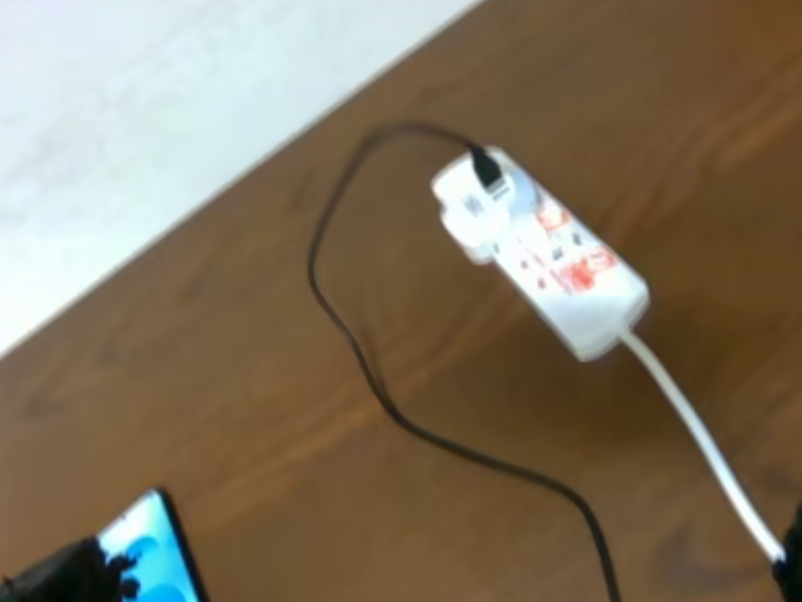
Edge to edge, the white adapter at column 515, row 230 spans 6.8 cm.
